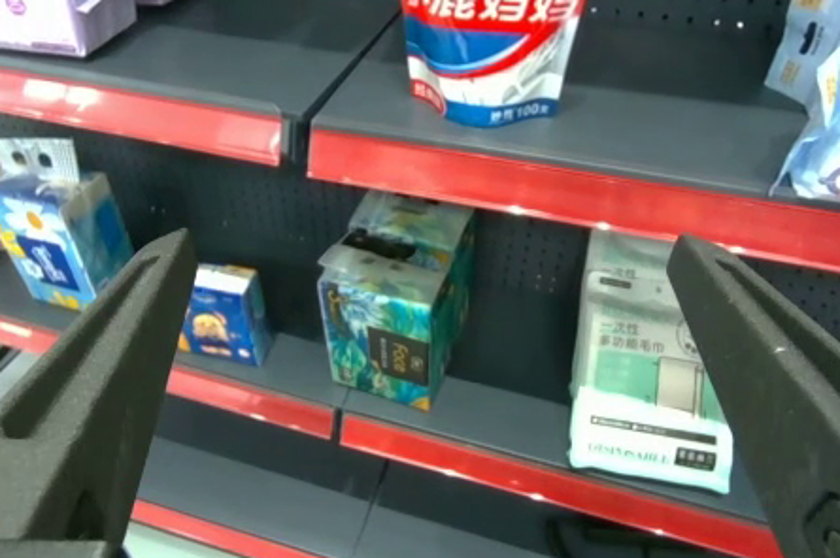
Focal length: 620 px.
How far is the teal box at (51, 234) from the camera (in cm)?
77.6
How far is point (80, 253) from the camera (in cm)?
75.0
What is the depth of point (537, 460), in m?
0.699
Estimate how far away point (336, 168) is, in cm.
49.1
